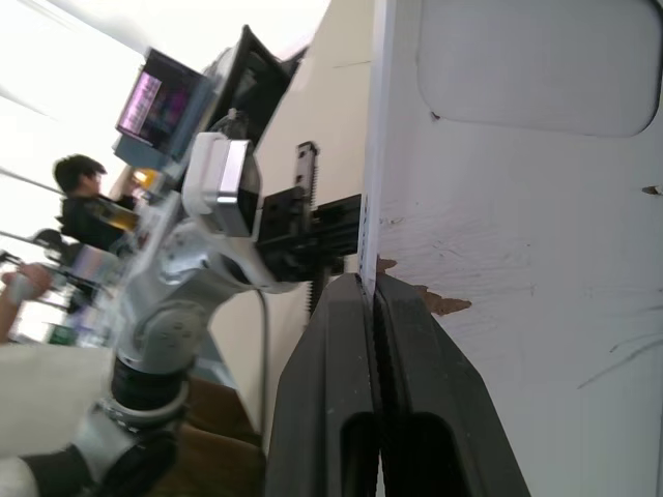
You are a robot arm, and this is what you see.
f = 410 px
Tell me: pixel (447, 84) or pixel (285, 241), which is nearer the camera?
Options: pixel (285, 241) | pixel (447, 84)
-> pixel (447, 84)
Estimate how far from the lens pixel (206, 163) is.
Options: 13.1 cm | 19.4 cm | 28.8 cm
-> 19.4 cm
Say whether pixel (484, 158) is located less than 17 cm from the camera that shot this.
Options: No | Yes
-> Yes
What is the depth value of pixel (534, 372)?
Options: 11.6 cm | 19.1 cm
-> 11.6 cm
